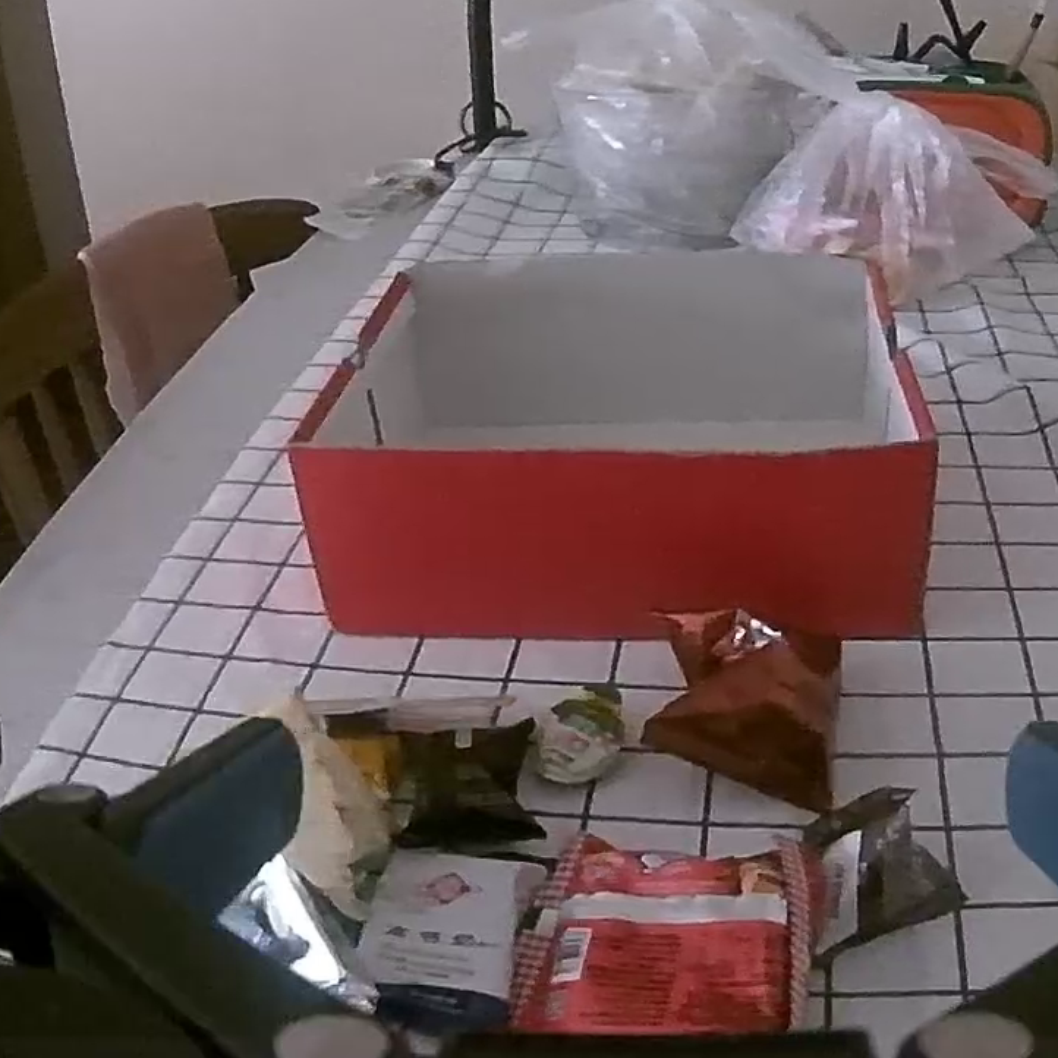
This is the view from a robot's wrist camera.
Input: To slide the dark packet at x=454, y=768 horizontally in the image until it touches the red packet at x=668, y=940, which way does the dark packet at x=454, y=768 move, left or right?
(a) right
(b) left
Output: a
Input: In a list sorted by decreasing x-coordinate, would an object exactly at the image centre come before or after the brown foil bag at x=755, y=701?
(a) after
(b) before
Output: a
Input: One person says the dark packet at x=454, y=768 is left of the red packet at x=668, y=940 in the camera view; another says right. Which word did the correct person use: right or left?
(a) left
(b) right
Output: a
Input: Using top-left origin pixel coordinates, which of the red packet at x=668, y=940 or the small round cup at x=583, y=731 has the maximum vertical coordinate?
(a) the red packet
(b) the small round cup
Output: a
